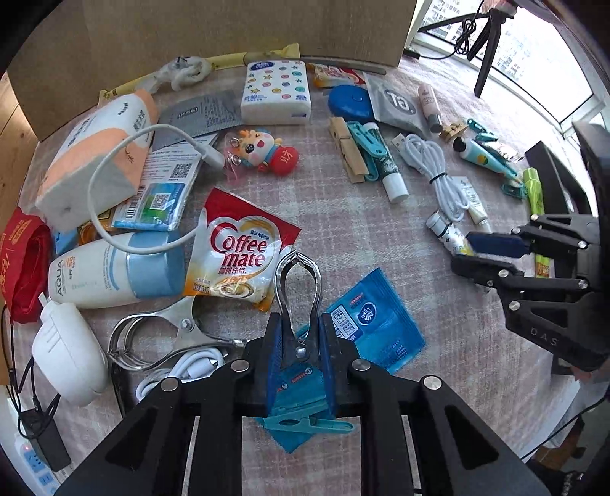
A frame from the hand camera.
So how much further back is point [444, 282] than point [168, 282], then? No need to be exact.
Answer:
approximately 4 centimetres
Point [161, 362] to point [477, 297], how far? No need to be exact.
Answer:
approximately 24 centimetres
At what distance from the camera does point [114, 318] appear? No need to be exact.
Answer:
approximately 12 centimetres
